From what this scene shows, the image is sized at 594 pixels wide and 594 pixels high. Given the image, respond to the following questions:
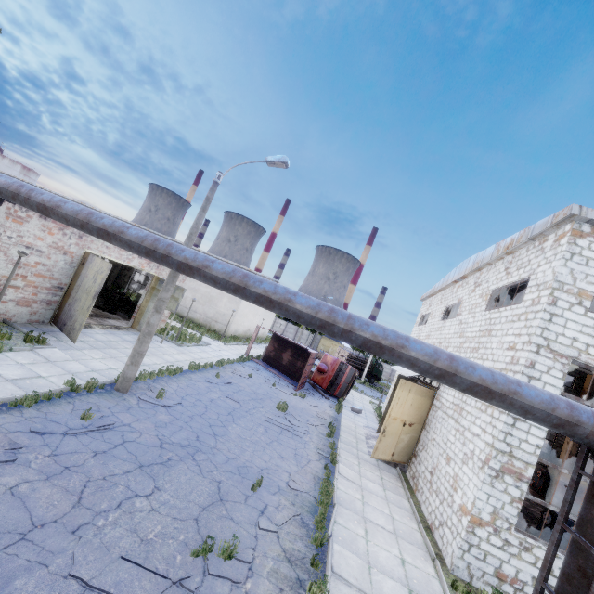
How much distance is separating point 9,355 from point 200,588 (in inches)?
395

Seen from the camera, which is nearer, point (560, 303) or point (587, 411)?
point (587, 411)

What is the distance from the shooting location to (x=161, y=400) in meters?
11.4

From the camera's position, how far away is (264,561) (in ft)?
20.2

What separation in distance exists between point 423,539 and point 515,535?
103 inches

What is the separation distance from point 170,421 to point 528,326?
12.1m

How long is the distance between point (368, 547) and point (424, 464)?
6.17m

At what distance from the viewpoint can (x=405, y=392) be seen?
1398cm

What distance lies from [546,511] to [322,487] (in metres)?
9.42

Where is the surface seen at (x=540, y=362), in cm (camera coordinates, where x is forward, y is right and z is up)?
(874, 717, -193)

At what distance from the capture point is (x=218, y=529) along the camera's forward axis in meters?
6.48

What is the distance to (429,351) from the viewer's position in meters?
5.17

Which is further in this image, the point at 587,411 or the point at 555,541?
the point at 555,541

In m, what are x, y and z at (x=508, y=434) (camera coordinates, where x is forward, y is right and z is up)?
(8.61, 6.12, -4.00)

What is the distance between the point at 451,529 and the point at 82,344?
16113 mm

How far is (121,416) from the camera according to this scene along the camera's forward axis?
9234mm

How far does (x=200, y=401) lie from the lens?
42.4ft

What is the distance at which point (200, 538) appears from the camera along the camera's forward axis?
605 cm

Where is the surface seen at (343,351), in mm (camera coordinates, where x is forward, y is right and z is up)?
(47031, 7422, -8598)

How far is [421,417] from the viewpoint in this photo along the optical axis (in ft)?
48.4

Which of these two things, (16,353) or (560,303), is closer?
(560,303)

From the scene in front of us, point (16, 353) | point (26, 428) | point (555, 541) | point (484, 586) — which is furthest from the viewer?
point (16, 353)

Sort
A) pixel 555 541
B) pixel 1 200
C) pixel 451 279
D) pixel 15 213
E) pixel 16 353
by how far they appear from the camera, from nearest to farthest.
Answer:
pixel 555 541 < pixel 1 200 < pixel 16 353 < pixel 15 213 < pixel 451 279
